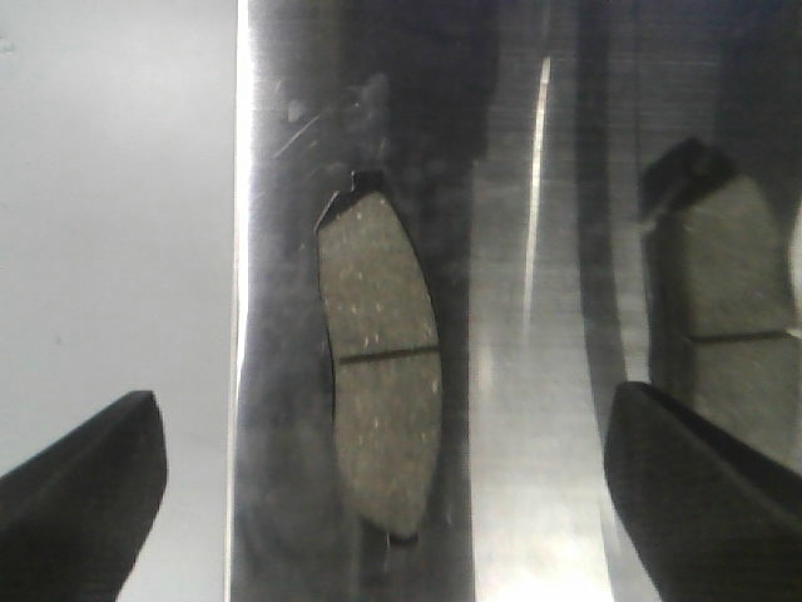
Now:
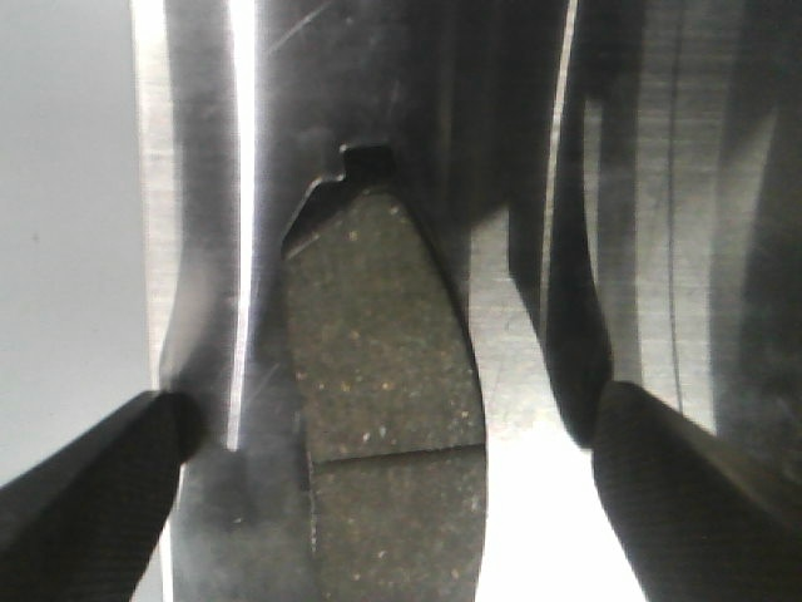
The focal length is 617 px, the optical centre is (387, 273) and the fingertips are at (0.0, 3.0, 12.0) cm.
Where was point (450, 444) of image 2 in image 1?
[418, 346]
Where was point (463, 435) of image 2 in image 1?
[426, 340]
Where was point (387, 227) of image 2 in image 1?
[379, 211]
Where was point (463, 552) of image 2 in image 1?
[428, 420]
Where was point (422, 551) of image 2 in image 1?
[402, 420]
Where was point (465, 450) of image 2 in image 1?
[428, 350]
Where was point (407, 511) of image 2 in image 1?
[393, 392]
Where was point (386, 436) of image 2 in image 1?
[379, 341]
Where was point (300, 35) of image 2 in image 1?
[329, 112]
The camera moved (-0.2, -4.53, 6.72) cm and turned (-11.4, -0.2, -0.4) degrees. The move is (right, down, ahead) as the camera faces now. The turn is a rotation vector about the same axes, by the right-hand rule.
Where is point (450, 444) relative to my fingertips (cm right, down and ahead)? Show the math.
In image 1: (418, 346)
Lens distortion: small
With the camera's turn undone = (418, 346) rotated by (11.4, 0.2, 0.4) degrees = (420, 223)
Disparity in y = 223 - 444 = -221 px
Pixels from centre = 223 - 273 = -50 px
Depth = (focal length * move down - pixels from centre * move ahead) / disparity = (617 * (-4.53) - (-50) * 6.72) / (-221) = (-2795.01 - (-336)) / (-221) = -2459.01 / (-221) = 11.1 cm
Right of the camera = (x - centre x) * depth / focal length = (450 - 387) * 11.1 / 617 = 1.1 cm
Down from the camera = (y - centre y) * depth / focal length = (444 - 273) * 11.1 / 617 = 3.1 cm
Offset = (right, down, depth) - fingertips = (1.1, 3.1, 11.1) - (0.0, 3.0, 12.0) = (1.1, 0.1, -0.9) cm
Between the fingers? yes
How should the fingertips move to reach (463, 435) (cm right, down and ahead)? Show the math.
In image 1: (426, 340)
Lens distortion: small
With the camera's turn undone = (426, 340) rotated by (11.4, 0.2, 0.4) degrees = (428, 217)
Disparity in y = 217 - 435 = -218 px
Pixels from centre = 217 - 273 = -56 px
Depth = (focal length * move down - pixels from centre * move ahead) / disparity = (617 * (-4.53) - (-56) * 6.72) / (-218) = (-2795.01 - (-376.32)) / (-218) = -2418.69 / (-218) = 11.1 cm
Right of the camera = (x - centre x) * depth / focal length = (463 - 387) * 11.1 / 617 = 1.4 cm
Down from the camera = (y - centre y) * depth / focal length = (435 - 273) * 11.1 / 617 = 2.9 cm
Offset = (right, down, depth) - fingertips = (1.4, 2.9, 11.1) - (0.0, 3.0, 12.0) = (1.4, -0.1, -0.9) cm
Between the fingers? yes
